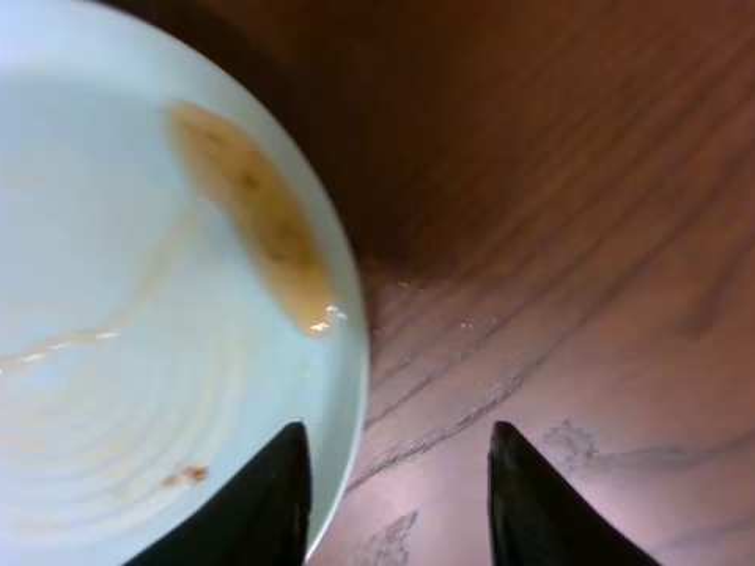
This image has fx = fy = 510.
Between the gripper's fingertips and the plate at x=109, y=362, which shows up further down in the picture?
The gripper's fingertips

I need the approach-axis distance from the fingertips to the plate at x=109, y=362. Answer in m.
0.056 meters

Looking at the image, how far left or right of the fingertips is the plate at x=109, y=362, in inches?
Left: 3.4 inches

